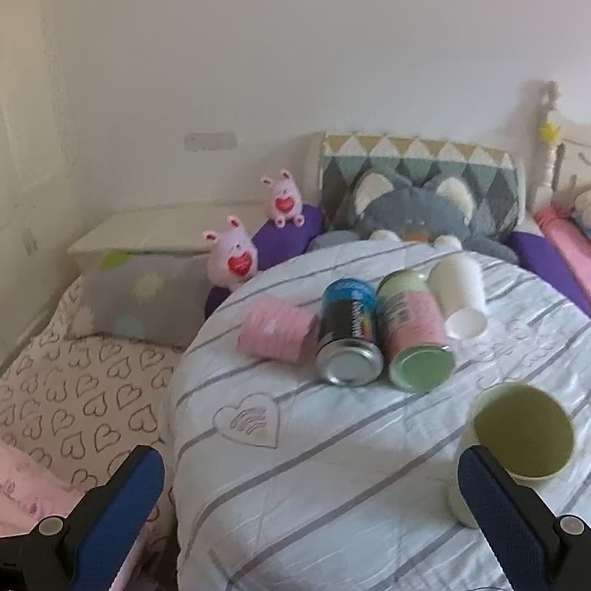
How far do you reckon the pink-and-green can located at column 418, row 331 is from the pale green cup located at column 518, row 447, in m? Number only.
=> 0.144
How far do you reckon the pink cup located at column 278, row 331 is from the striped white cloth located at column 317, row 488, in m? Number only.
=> 0.159
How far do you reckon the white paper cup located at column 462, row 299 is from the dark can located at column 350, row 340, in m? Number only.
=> 0.156
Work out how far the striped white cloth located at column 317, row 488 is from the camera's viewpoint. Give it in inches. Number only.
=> 11.1
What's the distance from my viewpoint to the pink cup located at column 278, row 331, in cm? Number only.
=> 36.4
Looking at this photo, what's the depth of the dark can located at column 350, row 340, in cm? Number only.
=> 32.9
